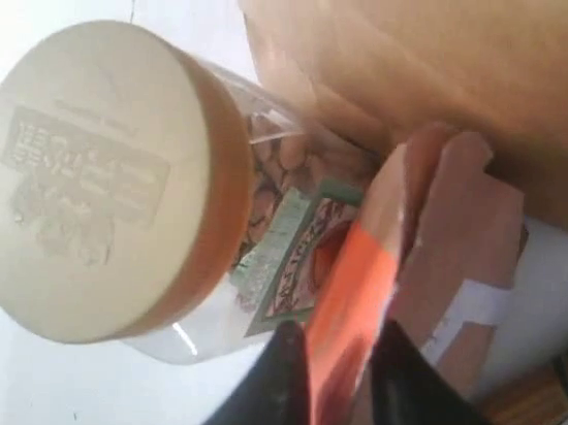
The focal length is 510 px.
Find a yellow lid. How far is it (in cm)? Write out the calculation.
Position in the image: (136, 260)
Endpoints: (126, 24), (126, 334)
Size in pixels = 334 - 24 = 310 px
True size ≈ 7.9 cm
Depth = focal length * true size / size in pixels = 510 * 7.9 / 310 = 13.0 cm
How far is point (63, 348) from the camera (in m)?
0.346
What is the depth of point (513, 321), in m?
0.238
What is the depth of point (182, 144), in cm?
12.3
